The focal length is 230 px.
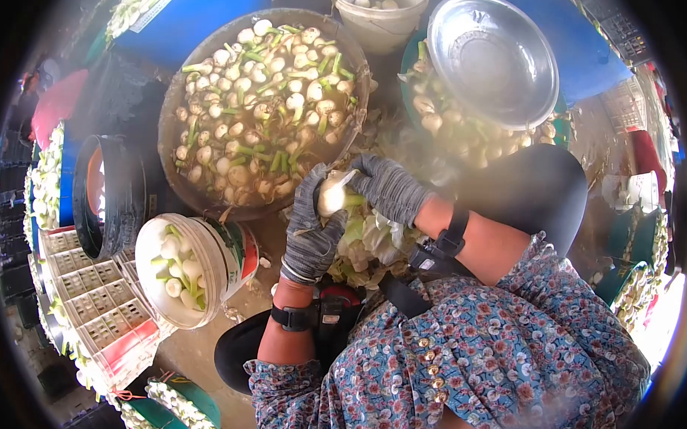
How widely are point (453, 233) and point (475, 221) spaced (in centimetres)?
3.3

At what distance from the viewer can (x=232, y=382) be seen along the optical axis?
288mm

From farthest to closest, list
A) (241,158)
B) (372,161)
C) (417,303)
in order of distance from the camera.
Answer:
(241,158) > (372,161) > (417,303)

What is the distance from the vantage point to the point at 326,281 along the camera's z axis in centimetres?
64.7

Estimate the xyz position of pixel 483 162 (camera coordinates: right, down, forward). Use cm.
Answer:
(33.8, -12.6, 47.1)

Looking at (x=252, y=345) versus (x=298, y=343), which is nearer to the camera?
(x=298, y=343)

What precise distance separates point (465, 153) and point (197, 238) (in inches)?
24.78

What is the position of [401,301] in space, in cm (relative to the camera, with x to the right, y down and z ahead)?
(7.8, 11.6, 28.7)

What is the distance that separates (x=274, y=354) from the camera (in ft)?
0.88

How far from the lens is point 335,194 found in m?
0.31

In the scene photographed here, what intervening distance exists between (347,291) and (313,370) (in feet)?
1.11

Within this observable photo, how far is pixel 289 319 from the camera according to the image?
280 millimetres

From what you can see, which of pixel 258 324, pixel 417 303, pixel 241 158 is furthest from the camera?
pixel 241 158

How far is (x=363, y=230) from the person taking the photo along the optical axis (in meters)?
0.48

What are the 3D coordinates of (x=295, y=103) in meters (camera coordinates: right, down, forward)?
(-0.117, -0.271, 0.507)

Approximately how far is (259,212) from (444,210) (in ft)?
1.38

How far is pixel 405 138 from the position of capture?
611 mm

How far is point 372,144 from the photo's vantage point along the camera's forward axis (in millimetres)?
618

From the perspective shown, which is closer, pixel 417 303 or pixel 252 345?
pixel 417 303

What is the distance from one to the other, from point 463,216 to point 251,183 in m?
0.48

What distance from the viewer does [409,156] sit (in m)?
0.60

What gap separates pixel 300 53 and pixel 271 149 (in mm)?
276
